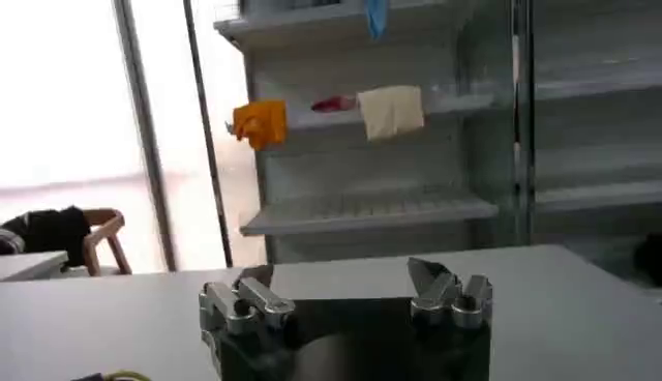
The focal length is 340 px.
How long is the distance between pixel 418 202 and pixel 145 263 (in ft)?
5.535

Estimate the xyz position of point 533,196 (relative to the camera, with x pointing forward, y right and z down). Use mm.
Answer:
(1036, 603, -3)

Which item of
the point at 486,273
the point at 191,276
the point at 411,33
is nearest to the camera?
the point at 486,273

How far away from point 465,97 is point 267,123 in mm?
671

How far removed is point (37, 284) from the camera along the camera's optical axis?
2.374 ft

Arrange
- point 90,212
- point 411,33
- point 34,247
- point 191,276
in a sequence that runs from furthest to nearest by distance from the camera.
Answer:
point 90,212 → point 34,247 → point 411,33 → point 191,276

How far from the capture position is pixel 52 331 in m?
0.512

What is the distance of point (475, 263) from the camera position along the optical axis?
583mm

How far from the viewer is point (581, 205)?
115.3cm

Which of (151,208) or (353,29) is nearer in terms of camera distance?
(353,29)

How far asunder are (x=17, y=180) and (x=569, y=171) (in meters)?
2.978

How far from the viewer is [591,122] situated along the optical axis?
1415 mm

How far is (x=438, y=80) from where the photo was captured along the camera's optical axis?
4.852ft

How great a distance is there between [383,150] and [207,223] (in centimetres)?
108.1

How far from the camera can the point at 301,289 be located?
1.841ft

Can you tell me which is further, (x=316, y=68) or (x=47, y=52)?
(x=47, y=52)

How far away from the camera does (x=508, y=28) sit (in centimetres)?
98.4

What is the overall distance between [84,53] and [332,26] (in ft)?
4.917

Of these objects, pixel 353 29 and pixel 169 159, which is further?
pixel 169 159

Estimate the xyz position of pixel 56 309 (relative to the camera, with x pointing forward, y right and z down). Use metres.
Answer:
(0.589, -0.485, 0.194)

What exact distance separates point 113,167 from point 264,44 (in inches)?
48.79

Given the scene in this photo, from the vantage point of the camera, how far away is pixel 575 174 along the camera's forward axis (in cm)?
144.8

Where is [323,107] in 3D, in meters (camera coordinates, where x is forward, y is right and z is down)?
(1.271, -0.044, -0.332)
